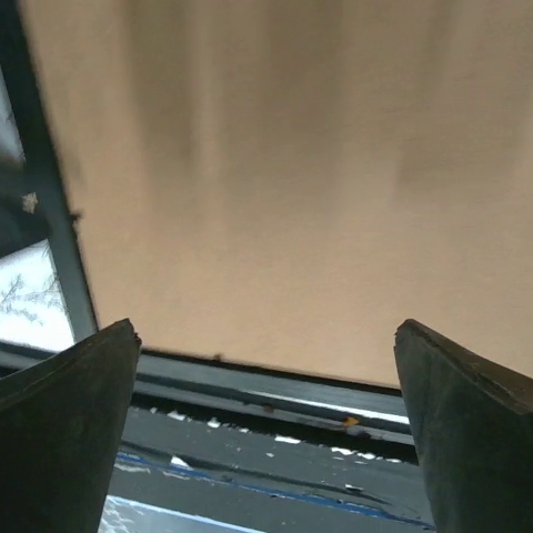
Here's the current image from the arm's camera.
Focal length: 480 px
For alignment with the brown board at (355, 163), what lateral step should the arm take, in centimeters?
4 cm right
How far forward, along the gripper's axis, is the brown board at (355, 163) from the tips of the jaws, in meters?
0.08 m
